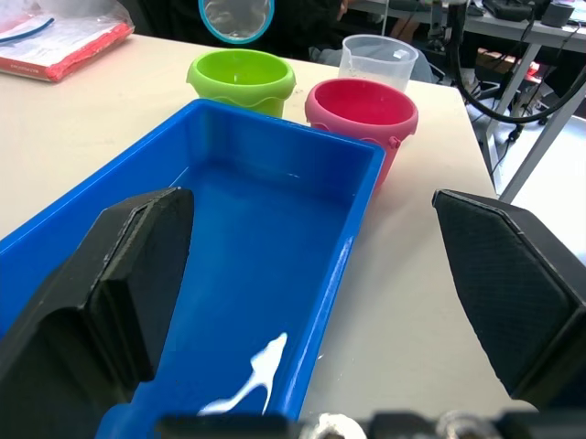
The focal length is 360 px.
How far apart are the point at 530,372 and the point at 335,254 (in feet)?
0.378

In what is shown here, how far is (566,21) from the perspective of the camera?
971mm

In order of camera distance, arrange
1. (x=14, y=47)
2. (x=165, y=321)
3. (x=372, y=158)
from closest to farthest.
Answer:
(x=165, y=321) → (x=372, y=158) → (x=14, y=47)

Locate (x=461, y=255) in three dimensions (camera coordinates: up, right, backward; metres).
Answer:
(-0.009, 0.042, -0.086)

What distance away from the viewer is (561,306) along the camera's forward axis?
0.185 feet

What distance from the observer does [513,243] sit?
0.066 meters

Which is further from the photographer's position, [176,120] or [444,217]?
[176,120]

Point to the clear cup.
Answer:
[380,60]

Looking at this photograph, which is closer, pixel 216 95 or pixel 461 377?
pixel 461 377

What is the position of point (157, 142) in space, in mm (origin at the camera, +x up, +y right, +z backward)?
(59, -103, -280)

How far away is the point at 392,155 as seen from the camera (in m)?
0.318

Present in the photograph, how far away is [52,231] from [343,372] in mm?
186

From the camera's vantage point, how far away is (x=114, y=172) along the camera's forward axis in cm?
24.1

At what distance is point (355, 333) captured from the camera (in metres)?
0.233

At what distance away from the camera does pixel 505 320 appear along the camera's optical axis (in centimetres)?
6.9

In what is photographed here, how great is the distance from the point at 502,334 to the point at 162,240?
71 millimetres

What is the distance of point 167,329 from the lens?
7.6cm

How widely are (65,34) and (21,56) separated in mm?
95
